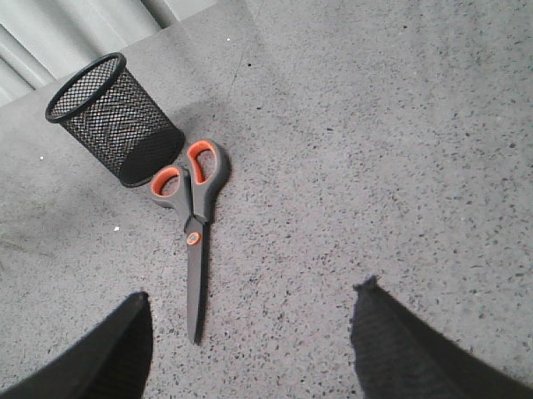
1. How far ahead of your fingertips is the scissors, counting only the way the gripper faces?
Approximately 233 mm.
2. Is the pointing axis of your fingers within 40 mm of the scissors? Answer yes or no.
No.
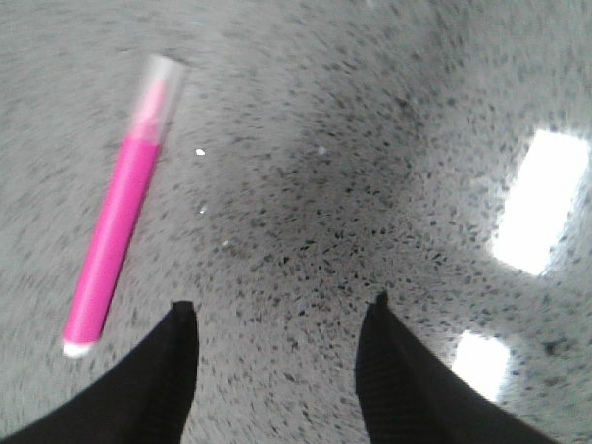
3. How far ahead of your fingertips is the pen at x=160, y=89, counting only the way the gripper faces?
Approximately 117 mm.
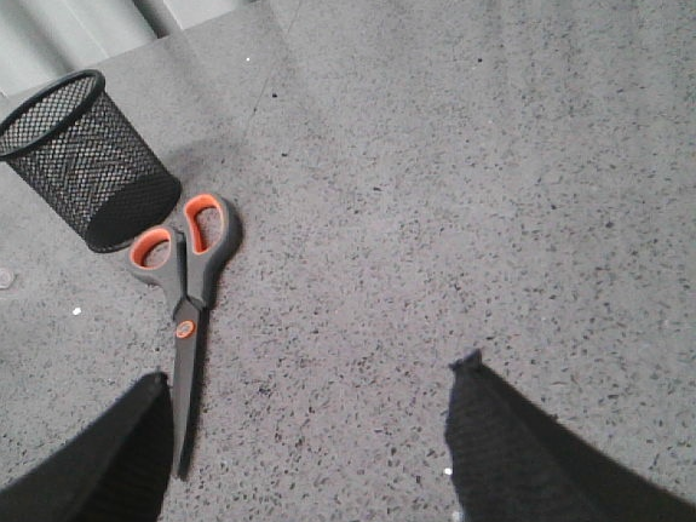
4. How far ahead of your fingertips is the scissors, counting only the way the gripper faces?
Approximately 229 mm.
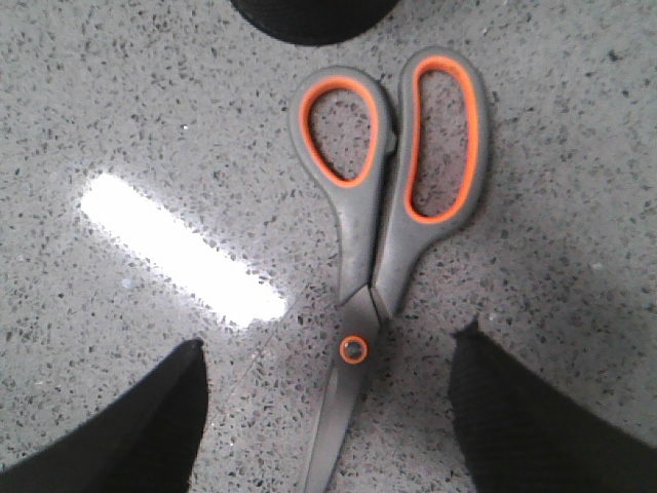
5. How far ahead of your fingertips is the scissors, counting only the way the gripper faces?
Approximately 82 mm.
